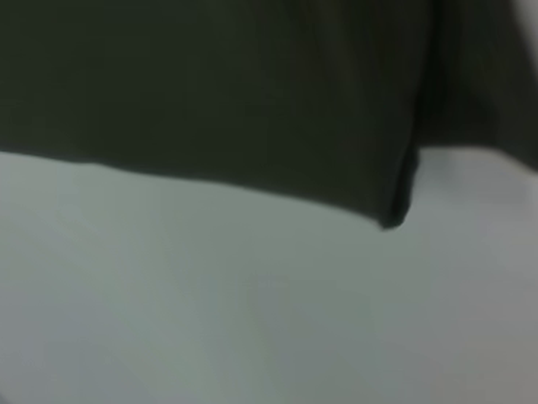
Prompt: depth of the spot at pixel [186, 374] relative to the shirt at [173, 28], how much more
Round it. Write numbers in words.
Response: Thirty-five centimetres

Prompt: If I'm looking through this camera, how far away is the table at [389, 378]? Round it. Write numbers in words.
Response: Fifty-four centimetres

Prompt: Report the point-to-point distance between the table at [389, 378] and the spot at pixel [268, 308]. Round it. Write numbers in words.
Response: Nine centimetres

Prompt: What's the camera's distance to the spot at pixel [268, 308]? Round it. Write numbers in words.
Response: Fifty-five centimetres

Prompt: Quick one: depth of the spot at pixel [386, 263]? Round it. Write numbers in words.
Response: Forty-four centimetres

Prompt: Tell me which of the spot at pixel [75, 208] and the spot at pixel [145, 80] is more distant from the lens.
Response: The spot at pixel [75, 208]

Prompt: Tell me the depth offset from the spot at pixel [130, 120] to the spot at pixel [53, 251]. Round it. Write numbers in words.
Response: Twenty-one centimetres

